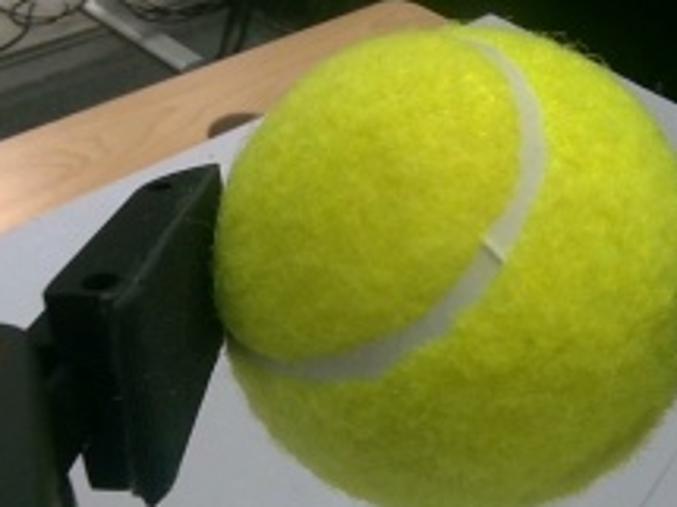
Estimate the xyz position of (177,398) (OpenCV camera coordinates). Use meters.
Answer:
(-0.021, 0.019, 0.091)

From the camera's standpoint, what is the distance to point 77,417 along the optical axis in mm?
82

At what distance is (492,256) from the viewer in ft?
0.254

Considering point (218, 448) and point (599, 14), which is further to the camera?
point (599, 14)

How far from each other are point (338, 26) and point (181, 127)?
0.197 m

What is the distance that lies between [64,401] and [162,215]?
1.09 inches

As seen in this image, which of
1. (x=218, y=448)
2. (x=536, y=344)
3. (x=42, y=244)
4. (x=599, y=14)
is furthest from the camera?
(x=599, y=14)

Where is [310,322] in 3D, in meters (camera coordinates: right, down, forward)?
(-0.003, 0.009, 0.086)

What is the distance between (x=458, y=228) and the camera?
7.8cm

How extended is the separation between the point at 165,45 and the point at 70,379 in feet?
6.116

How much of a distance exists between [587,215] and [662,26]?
107.5 centimetres

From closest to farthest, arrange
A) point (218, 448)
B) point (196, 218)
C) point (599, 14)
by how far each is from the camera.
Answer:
point (196, 218)
point (218, 448)
point (599, 14)

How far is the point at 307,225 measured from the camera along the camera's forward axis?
8.6 centimetres

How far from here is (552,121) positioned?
3.26 inches

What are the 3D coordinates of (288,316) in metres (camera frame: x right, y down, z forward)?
(-0.006, 0.008, 0.088)

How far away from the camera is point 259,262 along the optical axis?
0.092 metres

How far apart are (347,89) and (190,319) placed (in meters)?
0.038

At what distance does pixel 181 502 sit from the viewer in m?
0.245

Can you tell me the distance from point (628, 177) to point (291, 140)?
0.143 ft

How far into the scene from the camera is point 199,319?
0.099m

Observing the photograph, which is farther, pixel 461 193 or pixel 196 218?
pixel 196 218

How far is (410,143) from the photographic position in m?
0.082

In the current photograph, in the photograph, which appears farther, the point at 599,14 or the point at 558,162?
the point at 599,14
